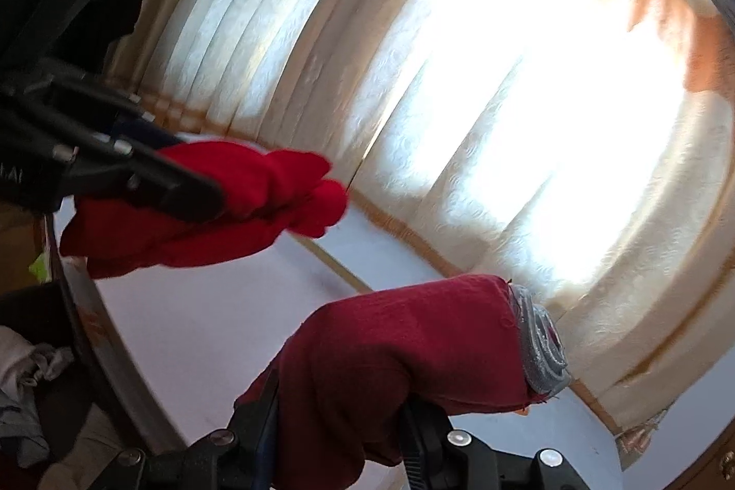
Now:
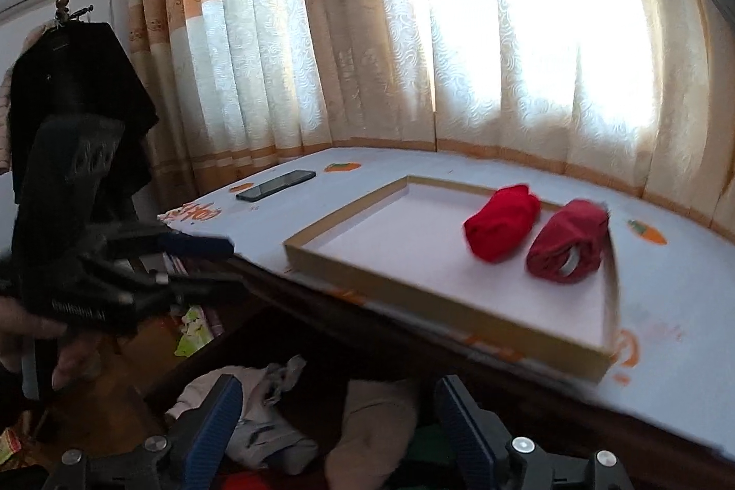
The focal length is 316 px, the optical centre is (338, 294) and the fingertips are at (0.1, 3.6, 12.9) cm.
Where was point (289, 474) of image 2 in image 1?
[17, 464]
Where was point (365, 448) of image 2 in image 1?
[73, 483]
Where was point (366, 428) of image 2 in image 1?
[82, 462]
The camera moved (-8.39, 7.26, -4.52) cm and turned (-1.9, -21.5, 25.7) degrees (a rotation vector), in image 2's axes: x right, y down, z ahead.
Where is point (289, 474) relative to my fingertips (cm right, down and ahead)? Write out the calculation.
In image 1: (17, 464)
Lens distortion: too large to triangulate
Depth ≈ 27.0 cm
Right of the camera ≈ -4.8 cm
Down from the camera ≈ 17.6 cm
From the fingertips = (right, down, depth) − fingertips = (-4.8, 17.6, 27.0) − (0.1, 3.6, 12.9) = (-4.9, 14.0, 14.1) cm
Between the fingers? no
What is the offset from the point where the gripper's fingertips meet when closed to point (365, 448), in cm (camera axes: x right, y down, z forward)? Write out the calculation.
In image 1: (73, 483)
Lens distortion: too large to triangulate
Depth ≈ 25.6 cm
Right of the camera ≈ 2.5 cm
Down from the camera ≈ 13.7 cm
From the fingertips = (right, down, depth) − fingertips = (2.5, 13.7, 25.6) − (0.1, 3.6, 12.9) = (2.4, 10.1, 12.7) cm
Between the fingers? no
